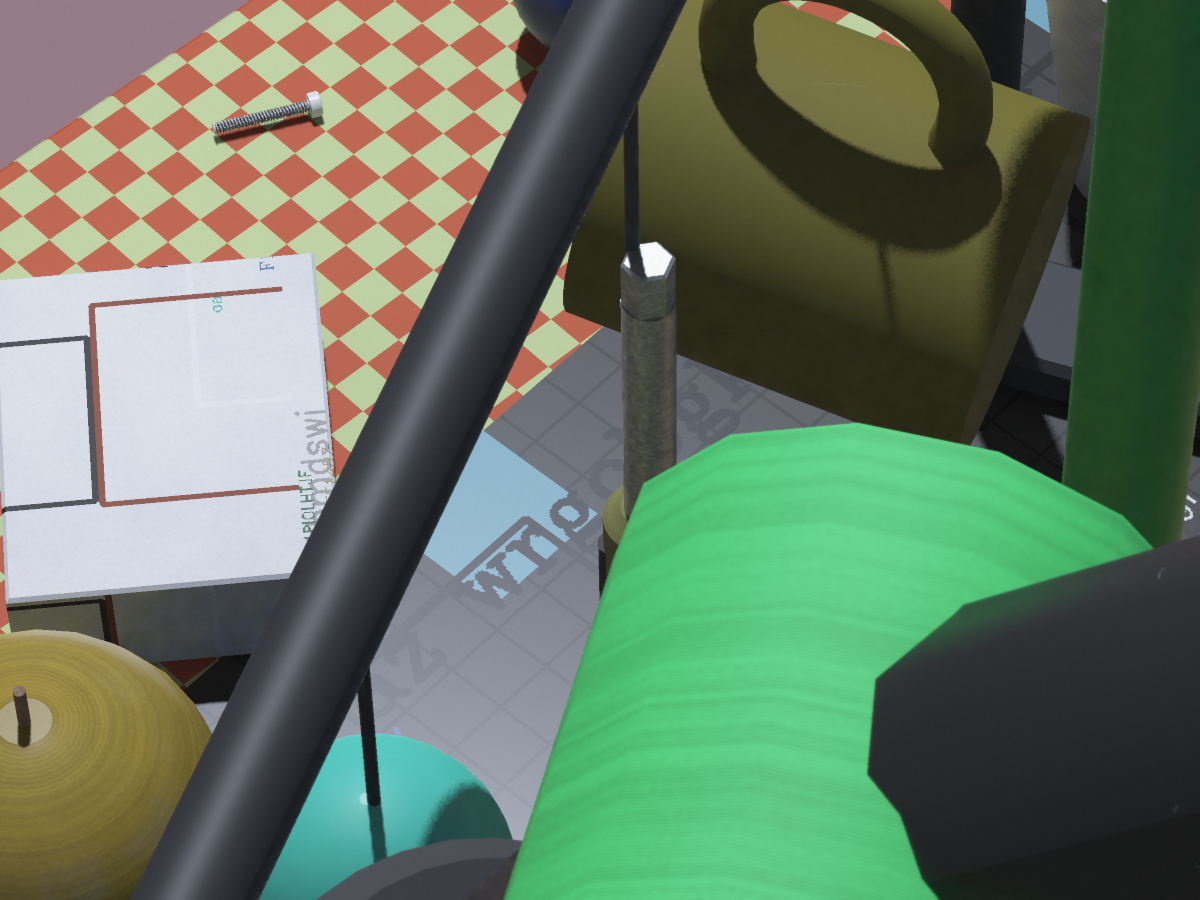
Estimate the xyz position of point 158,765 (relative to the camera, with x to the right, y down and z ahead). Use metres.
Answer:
(-0.085, 0.061, 1.025)

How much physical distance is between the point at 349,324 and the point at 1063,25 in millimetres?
169

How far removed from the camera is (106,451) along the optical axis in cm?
111.3

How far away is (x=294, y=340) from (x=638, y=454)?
0.895ft

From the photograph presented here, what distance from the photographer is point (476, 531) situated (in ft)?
3.717

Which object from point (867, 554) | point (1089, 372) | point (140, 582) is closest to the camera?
point (867, 554)

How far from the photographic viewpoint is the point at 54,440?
111.5 centimetres

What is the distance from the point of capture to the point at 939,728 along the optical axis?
422mm

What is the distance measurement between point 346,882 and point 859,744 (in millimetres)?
100

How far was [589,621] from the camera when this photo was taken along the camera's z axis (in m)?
1.118

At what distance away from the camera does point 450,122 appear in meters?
1.202

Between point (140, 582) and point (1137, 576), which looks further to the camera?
point (140, 582)

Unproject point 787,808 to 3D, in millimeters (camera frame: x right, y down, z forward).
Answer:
(15, 28, 422)

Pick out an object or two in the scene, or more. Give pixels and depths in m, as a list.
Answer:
- mug [839,208]: 0.959 m
- box [161,450]: 1.113 m

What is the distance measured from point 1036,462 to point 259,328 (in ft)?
0.552

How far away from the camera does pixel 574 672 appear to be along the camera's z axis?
111.1cm

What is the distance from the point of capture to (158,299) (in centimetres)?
113.7

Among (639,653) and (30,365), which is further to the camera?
(30,365)
